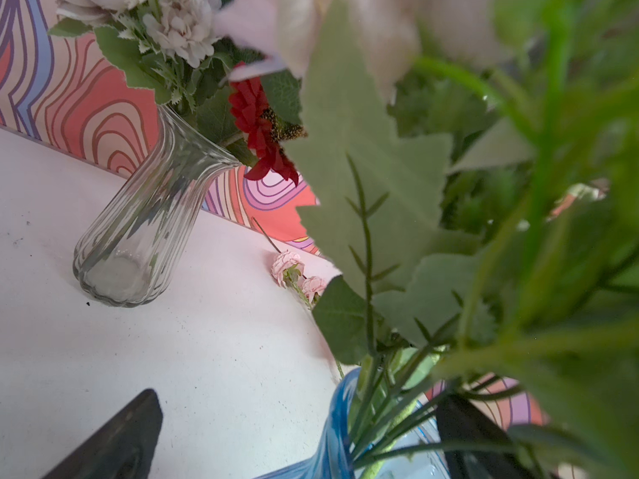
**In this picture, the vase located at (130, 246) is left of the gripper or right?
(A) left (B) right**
(A)

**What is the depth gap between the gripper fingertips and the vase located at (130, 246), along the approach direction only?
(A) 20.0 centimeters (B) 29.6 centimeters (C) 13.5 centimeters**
(A)

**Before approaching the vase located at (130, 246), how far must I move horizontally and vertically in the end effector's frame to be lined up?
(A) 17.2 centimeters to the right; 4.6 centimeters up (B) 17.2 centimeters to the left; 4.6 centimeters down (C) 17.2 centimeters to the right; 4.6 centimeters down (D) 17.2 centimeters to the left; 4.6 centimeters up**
(B)

